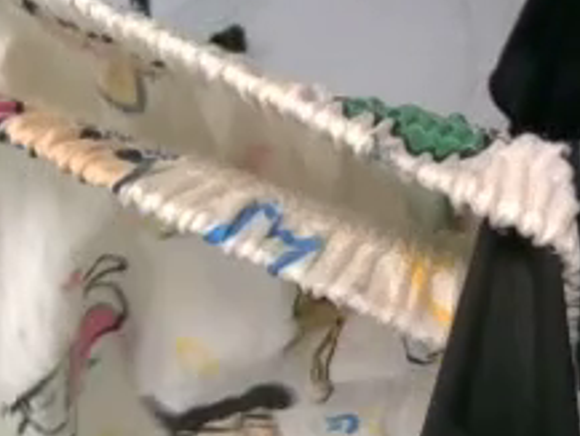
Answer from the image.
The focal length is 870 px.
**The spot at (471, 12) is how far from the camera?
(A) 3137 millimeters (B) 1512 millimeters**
(B)

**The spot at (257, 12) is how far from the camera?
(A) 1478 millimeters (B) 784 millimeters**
(A)

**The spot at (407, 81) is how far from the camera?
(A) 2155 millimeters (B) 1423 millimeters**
(B)

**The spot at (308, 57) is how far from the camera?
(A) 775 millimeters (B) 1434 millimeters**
(B)

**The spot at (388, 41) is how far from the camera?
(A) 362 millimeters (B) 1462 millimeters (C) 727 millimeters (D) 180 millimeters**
(B)

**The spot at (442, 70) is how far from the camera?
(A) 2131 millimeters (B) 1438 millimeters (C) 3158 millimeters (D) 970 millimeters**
(B)

